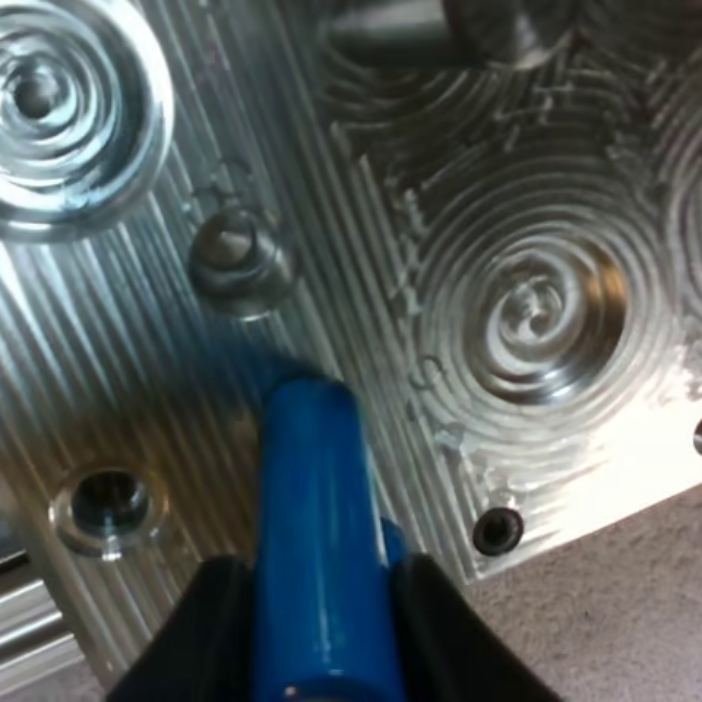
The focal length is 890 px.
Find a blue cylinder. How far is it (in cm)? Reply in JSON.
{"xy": [325, 635], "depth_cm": 8.9}
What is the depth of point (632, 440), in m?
0.17
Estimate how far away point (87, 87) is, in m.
0.13
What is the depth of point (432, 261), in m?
0.15
